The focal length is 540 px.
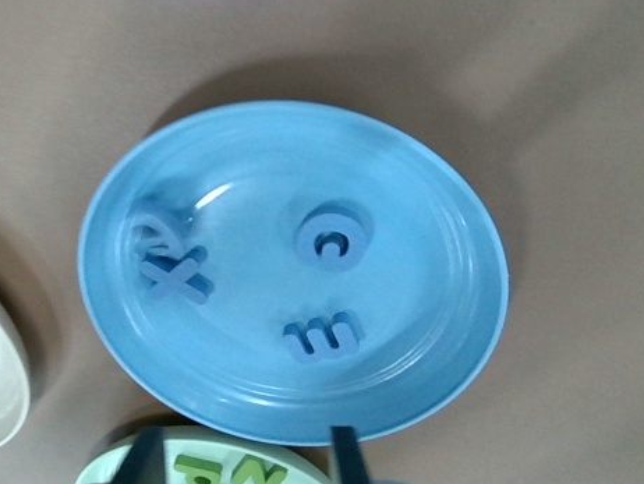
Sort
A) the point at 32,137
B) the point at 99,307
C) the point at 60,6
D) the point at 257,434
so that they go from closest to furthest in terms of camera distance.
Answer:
1. the point at 60,6
2. the point at 32,137
3. the point at 99,307
4. the point at 257,434

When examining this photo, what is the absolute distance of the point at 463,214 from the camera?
225 mm

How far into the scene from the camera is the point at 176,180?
0.764 ft

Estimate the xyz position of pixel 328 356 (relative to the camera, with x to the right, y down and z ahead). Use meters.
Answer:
(0.003, 0.060, 0.283)

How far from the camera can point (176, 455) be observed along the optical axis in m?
0.35

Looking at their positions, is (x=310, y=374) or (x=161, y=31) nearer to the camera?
(x=161, y=31)

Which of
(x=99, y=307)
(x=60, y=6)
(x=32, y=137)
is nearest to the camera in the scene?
(x=60, y=6)

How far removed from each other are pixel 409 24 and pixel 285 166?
7.4 centimetres

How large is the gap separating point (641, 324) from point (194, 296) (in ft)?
0.73

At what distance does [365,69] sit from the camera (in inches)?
8.53

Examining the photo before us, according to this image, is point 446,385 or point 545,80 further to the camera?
point 446,385

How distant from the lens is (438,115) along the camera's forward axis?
0.740 ft

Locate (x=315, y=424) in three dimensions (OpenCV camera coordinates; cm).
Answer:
(-0.4, 10.1, 29.7)

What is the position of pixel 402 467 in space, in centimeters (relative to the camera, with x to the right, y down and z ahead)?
(5.2, 14.7, 35.0)

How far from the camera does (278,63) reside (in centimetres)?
21.7

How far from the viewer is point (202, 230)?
25.3 cm

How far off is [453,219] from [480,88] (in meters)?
0.05

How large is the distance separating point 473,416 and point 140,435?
0.23m

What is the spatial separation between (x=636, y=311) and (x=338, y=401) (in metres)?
0.16

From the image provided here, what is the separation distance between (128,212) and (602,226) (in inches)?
8.37

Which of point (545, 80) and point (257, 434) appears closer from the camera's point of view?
point (545, 80)

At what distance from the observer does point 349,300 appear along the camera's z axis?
270 millimetres

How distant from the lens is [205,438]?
323mm
